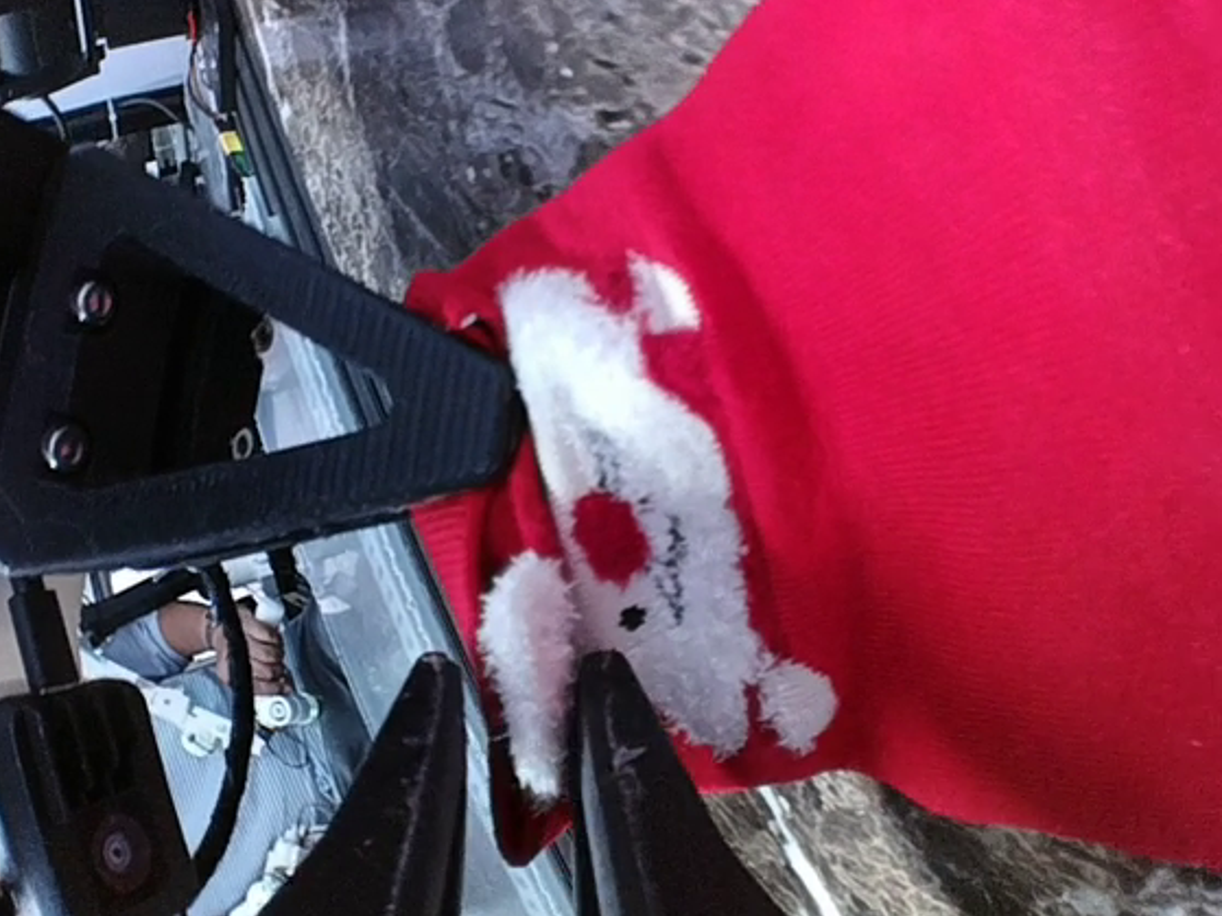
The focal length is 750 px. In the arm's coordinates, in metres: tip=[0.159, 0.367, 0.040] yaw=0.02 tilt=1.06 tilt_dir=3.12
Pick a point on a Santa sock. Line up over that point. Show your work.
Santa sock: pixel (871, 346)
Going straight down, the gripper lands at: (525, 682)
Offset right in the image ≈ 0.013 m
Offset up in the image ≈ 0.041 m
Image right, in the arm's axes = (cos(yaw), sin(yaw)) = (cos(0.02), sin(0.02)) = (1.000, 0.020)
Image up, in the arm's axes = (-sin(yaw), cos(yaw)) = (-0.020, 1.000)
Move = offset right × image right + offset up × image up = 0.013 × (1.000, 0.020) + 0.041 × (-0.020, 1.000) = (0.012, 0.041) m
Target = tip + move = (0.159, 0.367) + (0.012, 0.041) = (0.171, 0.408) m
Length of the move = √(0.012² + 0.041²) = 0.043 m
Lined up already (within 0.02 m)? 0.043 ≥ 0.02, so no
